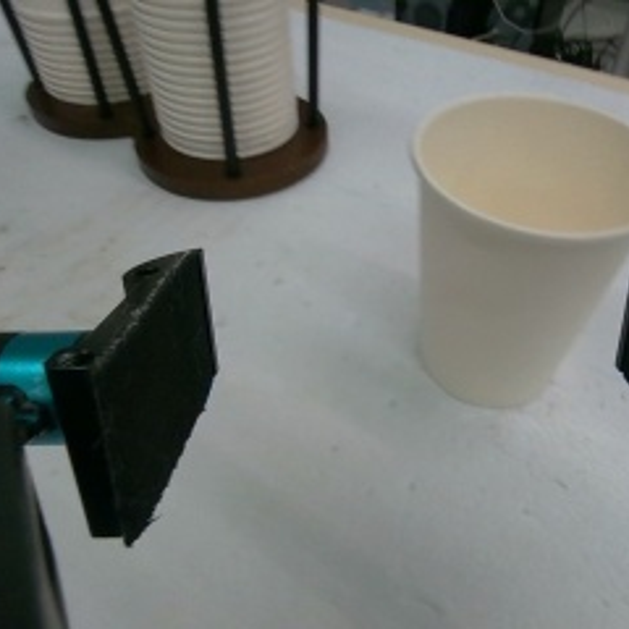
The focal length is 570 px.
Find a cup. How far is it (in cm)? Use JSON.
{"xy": [530, 279], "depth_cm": 15.1}
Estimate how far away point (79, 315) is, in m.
0.23
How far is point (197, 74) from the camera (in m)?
0.27
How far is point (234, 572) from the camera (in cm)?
16.7
